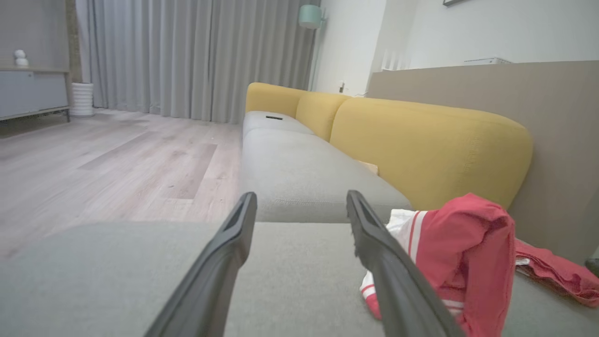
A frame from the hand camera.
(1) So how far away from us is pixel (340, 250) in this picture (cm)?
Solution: 39.4 centimetres.
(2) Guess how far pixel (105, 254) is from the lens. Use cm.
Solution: 31.5 centimetres.
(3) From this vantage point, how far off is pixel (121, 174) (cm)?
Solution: 134.8 centimetres.
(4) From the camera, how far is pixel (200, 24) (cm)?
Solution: 306.1 centimetres.
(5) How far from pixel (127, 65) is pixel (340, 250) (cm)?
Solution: 393.3 centimetres.
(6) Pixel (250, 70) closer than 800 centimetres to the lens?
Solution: Yes.
